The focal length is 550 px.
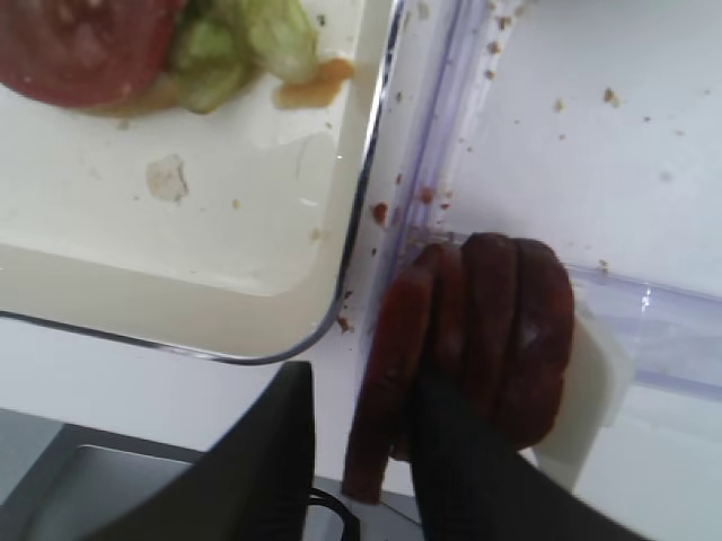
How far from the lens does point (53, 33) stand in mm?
126

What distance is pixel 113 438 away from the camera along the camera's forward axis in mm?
415

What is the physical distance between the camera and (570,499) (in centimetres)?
7.0

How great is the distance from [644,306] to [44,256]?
190 millimetres

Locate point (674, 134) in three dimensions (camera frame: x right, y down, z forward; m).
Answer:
(0.085, -0.033, 0.153)

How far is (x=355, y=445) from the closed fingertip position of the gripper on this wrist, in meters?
0.010

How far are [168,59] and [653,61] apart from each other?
0.124m

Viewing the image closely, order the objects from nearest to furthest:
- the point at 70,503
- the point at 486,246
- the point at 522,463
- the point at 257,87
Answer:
the point at 522,463 → the point at 486,246 → the point at 257,87 → the point at 70,503

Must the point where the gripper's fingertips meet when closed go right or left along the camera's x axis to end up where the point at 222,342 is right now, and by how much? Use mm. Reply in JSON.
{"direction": "left", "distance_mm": 41}

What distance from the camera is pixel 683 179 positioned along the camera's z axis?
158 mm

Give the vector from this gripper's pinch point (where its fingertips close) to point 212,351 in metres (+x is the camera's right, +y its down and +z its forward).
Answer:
(-0.043, -0.005, 0.040)

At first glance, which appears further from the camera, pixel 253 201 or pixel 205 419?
pixel 205 419

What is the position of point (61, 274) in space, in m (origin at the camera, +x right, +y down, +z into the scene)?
(-0.094, 0.007, 0.173)

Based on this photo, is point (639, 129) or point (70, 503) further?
point (70, 503)

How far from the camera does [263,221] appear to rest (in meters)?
0.169

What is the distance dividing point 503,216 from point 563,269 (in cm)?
3.9

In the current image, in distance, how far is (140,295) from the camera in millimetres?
172

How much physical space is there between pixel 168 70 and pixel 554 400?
0.118 m

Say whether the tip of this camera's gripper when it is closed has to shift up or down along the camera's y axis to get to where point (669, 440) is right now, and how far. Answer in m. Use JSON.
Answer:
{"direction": "down", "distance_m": 0.031}

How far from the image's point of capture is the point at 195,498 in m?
0.069

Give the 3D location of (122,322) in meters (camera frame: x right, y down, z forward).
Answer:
(-0.071, 0.020, 0.163)

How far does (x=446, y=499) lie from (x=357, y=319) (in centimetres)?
10.1

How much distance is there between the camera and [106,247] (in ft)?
0.576

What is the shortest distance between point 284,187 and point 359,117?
0.102 feet

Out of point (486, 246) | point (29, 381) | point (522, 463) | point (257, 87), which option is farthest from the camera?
point (29, 381)

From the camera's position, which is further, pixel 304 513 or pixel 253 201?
pixel 253 201

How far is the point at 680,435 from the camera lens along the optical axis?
0.191 meters
